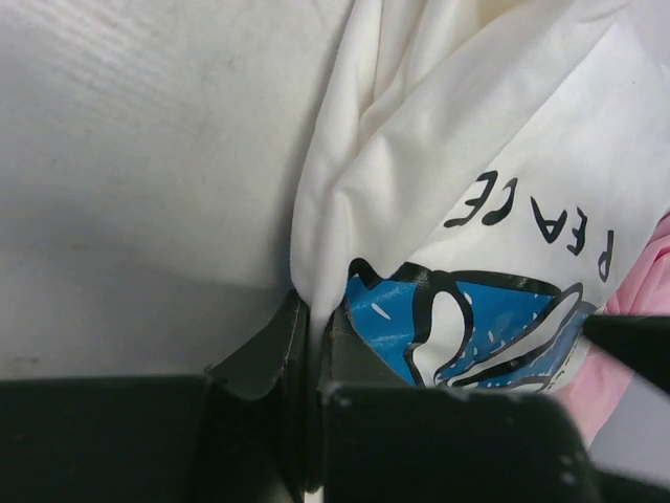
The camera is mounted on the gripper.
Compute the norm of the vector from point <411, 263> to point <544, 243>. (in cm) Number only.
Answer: 9.6
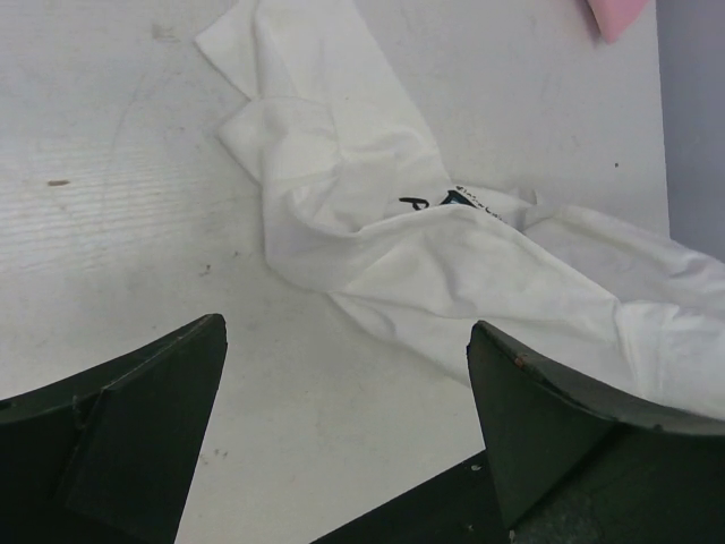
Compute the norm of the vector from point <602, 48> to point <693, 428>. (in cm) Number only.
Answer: 62.5
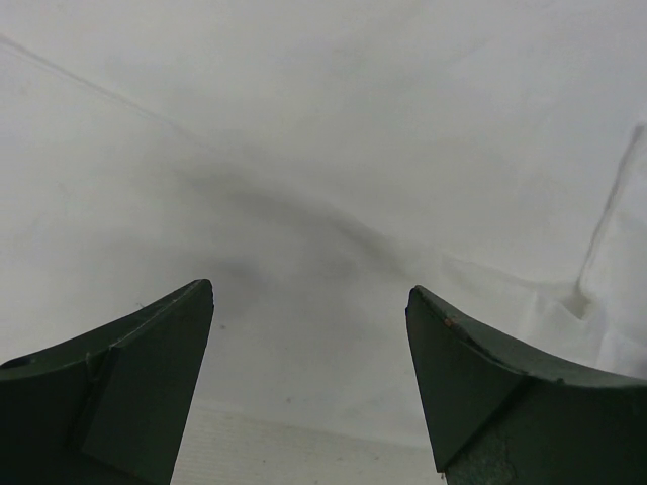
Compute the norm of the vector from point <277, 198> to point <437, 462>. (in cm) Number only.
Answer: 13.2
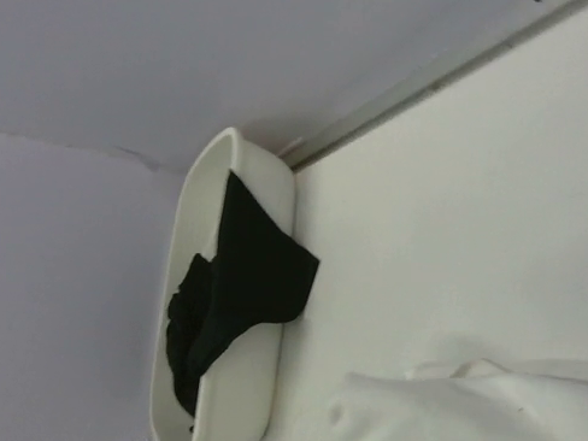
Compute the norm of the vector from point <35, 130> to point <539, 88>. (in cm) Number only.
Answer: 61.5
